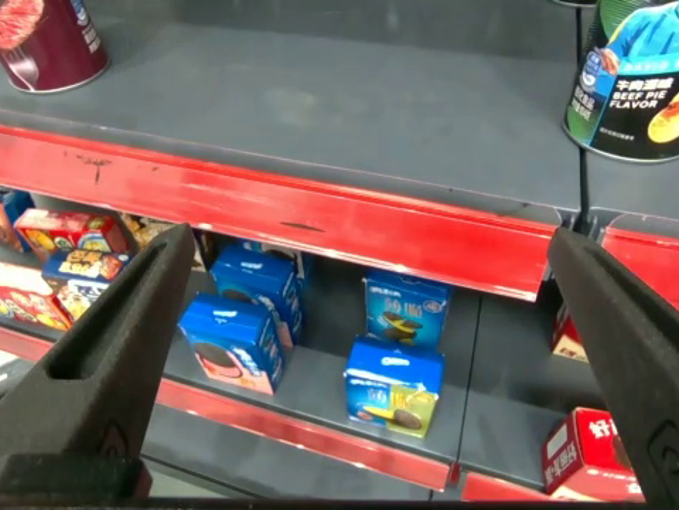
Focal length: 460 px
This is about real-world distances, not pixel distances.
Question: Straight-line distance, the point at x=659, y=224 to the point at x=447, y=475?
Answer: approximately 46.1 centimeters

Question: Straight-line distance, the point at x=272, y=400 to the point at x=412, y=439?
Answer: approximately 18.4 centimeters

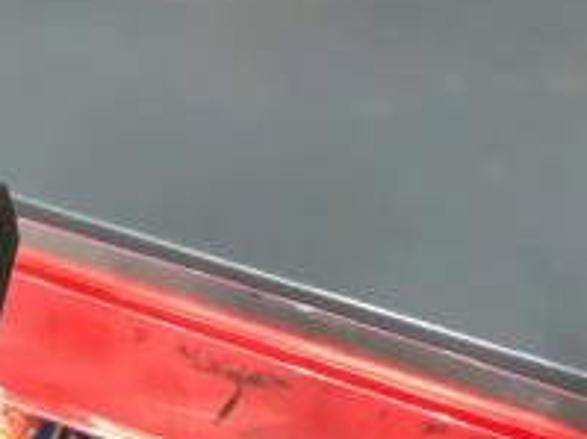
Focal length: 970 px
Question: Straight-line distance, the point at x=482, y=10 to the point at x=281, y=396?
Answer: approximately 12.7 centimeters

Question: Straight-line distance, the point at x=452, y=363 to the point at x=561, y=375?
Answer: approximately 2.2 centimeters

